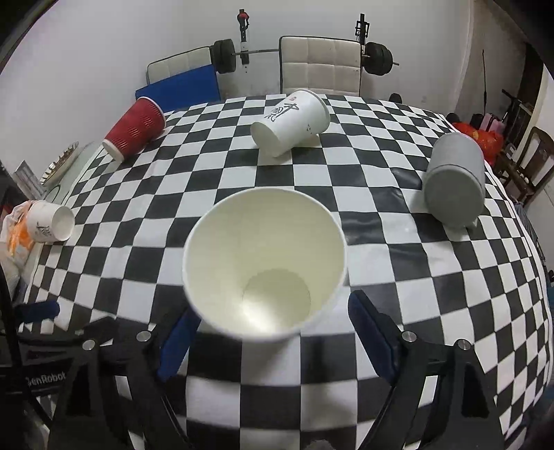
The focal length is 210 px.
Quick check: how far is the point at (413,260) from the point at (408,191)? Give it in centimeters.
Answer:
9.5 cm
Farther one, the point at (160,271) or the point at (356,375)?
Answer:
the point at (160,271)
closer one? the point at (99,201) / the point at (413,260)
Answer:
the point at (413,260)
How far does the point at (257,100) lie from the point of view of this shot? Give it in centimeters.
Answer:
38.5 cm
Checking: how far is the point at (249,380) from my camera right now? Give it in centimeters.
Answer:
11.8 cm
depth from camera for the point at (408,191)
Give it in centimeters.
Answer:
21.4 cm
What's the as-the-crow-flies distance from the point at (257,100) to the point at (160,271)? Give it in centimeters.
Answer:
38.3 cm
